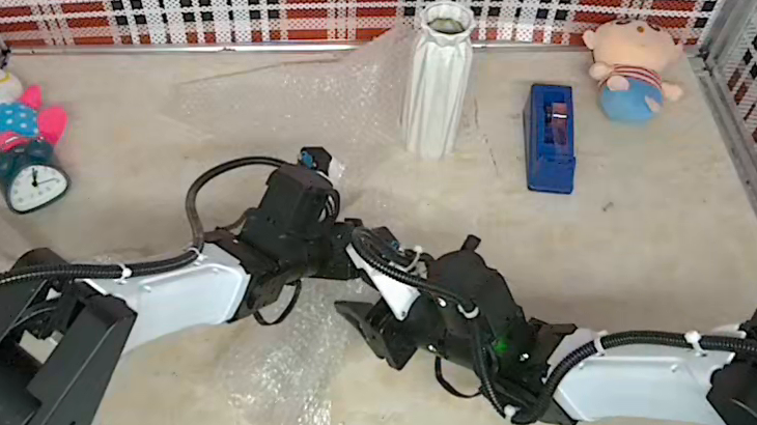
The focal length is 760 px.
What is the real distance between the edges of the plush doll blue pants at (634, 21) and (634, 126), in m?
0.16
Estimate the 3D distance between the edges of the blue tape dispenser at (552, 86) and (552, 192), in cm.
15.4
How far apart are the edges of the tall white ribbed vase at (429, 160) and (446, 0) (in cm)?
23.8
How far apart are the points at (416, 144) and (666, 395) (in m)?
0.58
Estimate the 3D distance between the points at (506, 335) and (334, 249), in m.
0.22
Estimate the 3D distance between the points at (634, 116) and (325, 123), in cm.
45.5
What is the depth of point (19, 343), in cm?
54.4
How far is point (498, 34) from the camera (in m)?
1.28
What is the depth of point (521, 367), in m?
0.67
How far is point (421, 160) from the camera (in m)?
1.10
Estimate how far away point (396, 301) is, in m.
0.77
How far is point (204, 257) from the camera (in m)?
0.66
